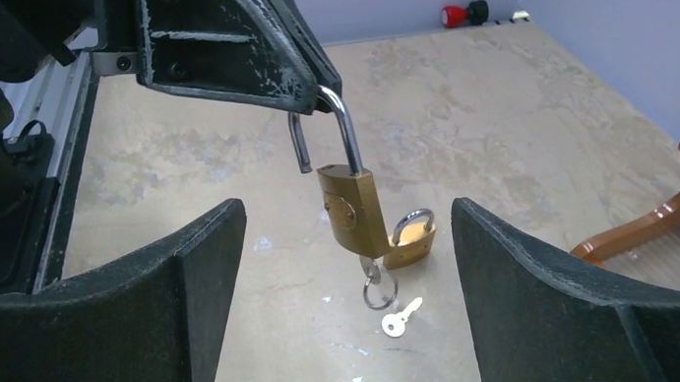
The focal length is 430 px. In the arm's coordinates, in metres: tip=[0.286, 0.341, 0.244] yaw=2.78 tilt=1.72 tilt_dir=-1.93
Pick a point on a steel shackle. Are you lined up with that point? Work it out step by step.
Steel shackle: pixel (328, 95)
Going straight down, the gripper lands at: (347, 207)
Offset right in the picture: about -0.007 m
Offset up in the picture: about 0.026 m
Picture right, in the arm's axes = (cos(yaw), sin(yaw)) = (cos(2.78), sin(2.78)) = (-0.935, 0.354)
Picture up, in the arm's axes = (-sin(yaw), cos(yaw)) = (-0.354, -0.935)
Move = offset right * picture right + offset up * picture up = -0.007 * (-0.935, 0.354) + 0.026 * (-0.354, -0.935) = (-0.003, -0.027) m
Goal = tip + move = (0.286, 0.341) + (-0.003, -0.027) = (0.283, 0.314) m
Length of the move = sqrt((-0.003)^2 + (-0.027)^2) = 0.027 m
Lined up (within 0.02 m)? 0.027 >= 0.02, so no
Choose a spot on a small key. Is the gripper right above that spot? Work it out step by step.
Small key: pixel (395, 320)
Going straight down, the gripper lands at: (347, 207)
Offset right in the picture: about 0.041 m
Offset up in the picture: about 0.074 m (measured in the arm's xy plane; from this camera angle, the point appears below the landing spot)
Picture right, in the arm's axes = (cos(yaw), sin(yaw)) = (cos(2.78), sin(2.78)) = (-0.935, 0.354)
Picture up, in the arm's axes = (-sin(yaw), cos(yaw)) = (-0.354, -0.935)
Move = offset right * picture right + offset up * picture up = 0.041 * (-0.935, 0.354) + 0.074 * (-0.354, -0.935) = (-0.065, -0.055) m
Goal = tip + move = (0.286, 0.341) + (-0.065, -0.055) = (0.221, 0.286) m
Length of the move = sqrt((-0.065)^2 + (-0.055)^2) = 0.085 m
Lined up (within 0.02 m)? 0.085 >= 0.02, so no
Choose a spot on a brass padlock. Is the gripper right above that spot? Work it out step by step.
Brass padlock: pixel (412, 238)
Going straight down, the gripper lands at: (347, 207)
Offset right in the picture: about 0.058 m
Offset up in the picture: about 0.130 m (measured in the arm's xy plane; from this camera angle, the point appears below the landing spot)
Picture right, in the arm's axes = (cos(yaw), sin(yaw)) = (cos(2.78), sin(2.78)) = (-0.935, 0.354)
Picture up, in the arm's axes = (-sin(yaw), cos(yaw)) = (-0.354, -0.935)
Move = offset right * picture right + offset up * picture up = 0.058 * (-0.935, 0.354) + 0.130 * (-0.354, -0.935) = (-0.100, -0.101) m
Goal = tip + move = (0.286, 0.341) + (-0.100, -0.101) = (0.186, 0.240) m
Length of the move = sqrt((-0.100)^2 + (-0.101)^2) = 0.142 m
Lined up (within 0.02 m)? 0.142 >= 0.02, so no
